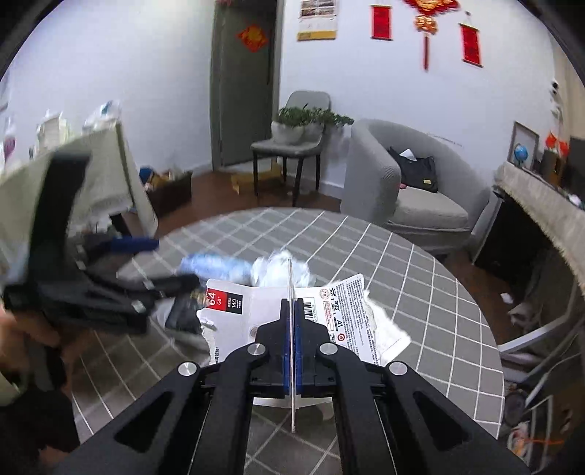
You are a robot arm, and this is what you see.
what is distance of the tabletop at (x=421, y=292) to the camera
Reply in plain English.

Along the camera's viewing axis, the tabletop at (x=421, y=292) is 9.5 inches out.

Estimate the distance between the camera and the surface at (x=353, y=224). Reply in plain English.

The surface at (x=353, y=224) has a depth from the camera of 14.3 inches.

how far is the surface at (x=323, y=59) from the surface at (x=353, y=224) in real life
Reply in plain English.

distance from the surface at (x=353, y=224) to the surface at (x=323, y=59) is roughly 61.2 inches

Please tell me the depth of the surface at (x=408, y=98) as seen from the camera. Reply in plain English.

The estimated depth of the surface at (x=408, y=98) from the camera is 42.2 inches.

The surface at (x=208, y=213) or the surface at (x=477, y=293), farther from camera? Reply in plain English.

Between the surface at (x=477, y=293) and the surface at (x=208, y=213), the one that lies farther from the camera is the surface at (x=208, y=213).

Please compute the straight-line distance between the surface at (x=432, y=99) and the surface at (x=477, y=293). Reply in plain English.

The distance separating the surface at (x=432, y=99) and the surface at (x=477, y=293) is roughly 47.2 inches.

Please report the distance between the lens and the surface at (x=432, y=99). Reply in plain English.

The image puts the surface at (x=432, y=99) at a depth of 38.7 inches.

Work out how far the surface at (x=208, y=213) is from the tabletop at (x=421, y=292). Reply in plain English.

The distance of the surface at (x=208, y=213) from the tabletop at (x=421, y=292) is about 56.6 inches.

